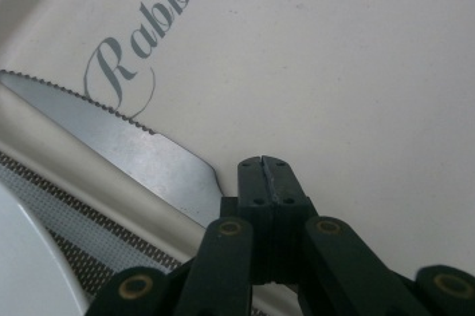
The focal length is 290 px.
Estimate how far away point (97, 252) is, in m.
0.107
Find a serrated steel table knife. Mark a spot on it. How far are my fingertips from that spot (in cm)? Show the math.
Where the fingertips would meet: at (262, 180), depth: about 11.4 cm
Serrated steel table knife: at (154, 161), depth: about 11.3 cm
Ahead = object depth - fingertip depth = 11.3 - 11.4 = -0.1 cm
Right of the fingertips: about -4.2 cm
Down from the fingertips: about -0.7 cm
Straight-line distance = sqrt(ahead^2 + right^2 + down^2) = sqrt((-0.1)^2 + (-4.2)^2 + (-0.7)^2) = 4.3 cm
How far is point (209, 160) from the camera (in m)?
0.116
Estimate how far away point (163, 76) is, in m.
0.121
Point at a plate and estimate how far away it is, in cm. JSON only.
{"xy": [15, 283], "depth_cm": 7.9}
